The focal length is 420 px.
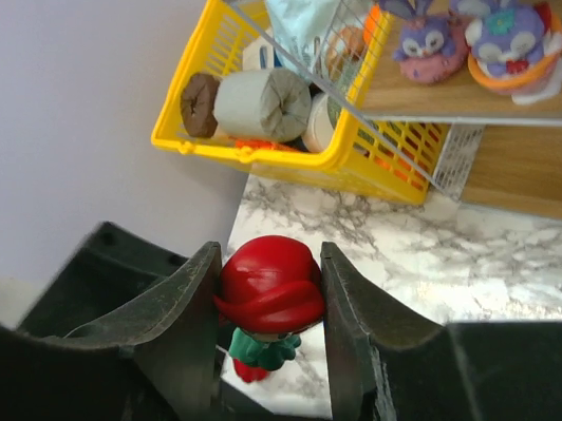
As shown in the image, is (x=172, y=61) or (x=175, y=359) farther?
(x=172, y=61)

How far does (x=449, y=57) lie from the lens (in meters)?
0.302

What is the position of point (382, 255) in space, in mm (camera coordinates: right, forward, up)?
(150, 608, -66)

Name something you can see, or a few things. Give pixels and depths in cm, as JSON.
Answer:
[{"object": "marble table", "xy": [498, 260], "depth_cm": 49.2}, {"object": "red-haired doll", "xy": [268, 292], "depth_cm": 12.9}, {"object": "shelf", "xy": [476, 101], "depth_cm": 29.7}, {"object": "paper roll", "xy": [262, 102], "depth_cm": 56.2}, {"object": "yellow basket", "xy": [297, 159], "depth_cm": 43.4}]

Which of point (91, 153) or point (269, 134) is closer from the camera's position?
point (269, 134)

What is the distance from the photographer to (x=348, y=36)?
558 mm

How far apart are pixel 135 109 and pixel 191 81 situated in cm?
14.0

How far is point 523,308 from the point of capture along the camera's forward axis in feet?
1.499

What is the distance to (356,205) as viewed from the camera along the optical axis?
26.48 inches

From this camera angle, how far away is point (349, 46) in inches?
21.97

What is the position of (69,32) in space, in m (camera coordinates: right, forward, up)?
(-0.355, 0.686, 0.299)

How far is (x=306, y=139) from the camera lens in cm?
62.5

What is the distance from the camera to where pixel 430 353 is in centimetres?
4.2

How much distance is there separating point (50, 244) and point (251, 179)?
0.400 metres

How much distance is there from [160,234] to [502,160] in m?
0.613

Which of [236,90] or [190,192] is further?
[190,192]

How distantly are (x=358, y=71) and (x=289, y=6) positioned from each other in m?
0.212

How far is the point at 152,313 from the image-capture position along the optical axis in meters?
0.085
